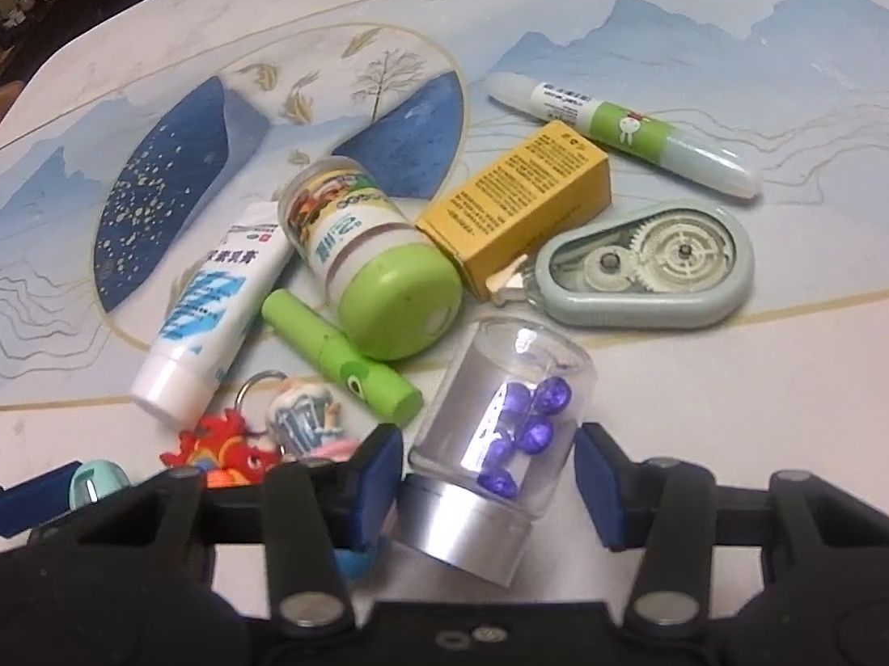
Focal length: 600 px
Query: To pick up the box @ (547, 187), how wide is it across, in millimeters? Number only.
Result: 36
